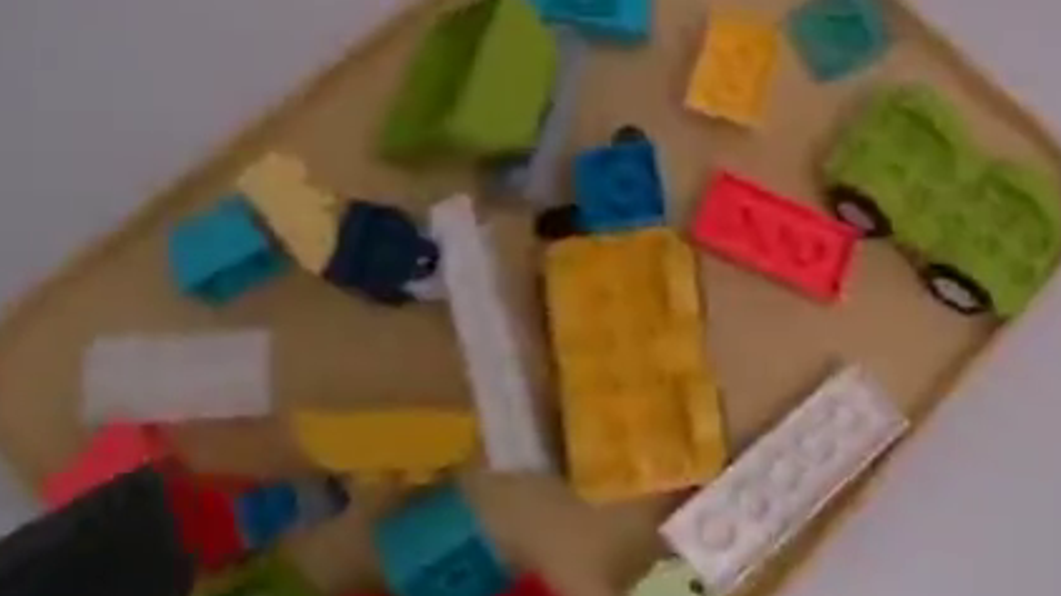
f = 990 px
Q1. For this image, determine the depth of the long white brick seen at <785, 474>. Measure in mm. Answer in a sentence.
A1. The estimated depth of the long white brick seen at <785, 474> from the camera is 362 millimetres.

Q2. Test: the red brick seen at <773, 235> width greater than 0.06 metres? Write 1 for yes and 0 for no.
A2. 0

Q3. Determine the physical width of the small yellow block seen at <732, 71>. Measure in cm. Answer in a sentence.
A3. The real-world width of the small yellow block seen at <732, 71> is close to 3.3 centimetres.

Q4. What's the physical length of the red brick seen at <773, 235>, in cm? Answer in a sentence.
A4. Physically, the red brick seen at <773, 235> is about 6.5 centimetres in length.

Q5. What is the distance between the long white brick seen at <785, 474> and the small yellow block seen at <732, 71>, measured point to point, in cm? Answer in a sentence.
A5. distance from the long white brick seen at <785, 474> to the small yellow block seen at <732, 71> is roughly 15.9 centimetres

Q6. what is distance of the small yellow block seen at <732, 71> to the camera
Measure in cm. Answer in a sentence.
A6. Measured from the camera, the small yellow block seen at <732, 71> is 40.5 centimetres away.

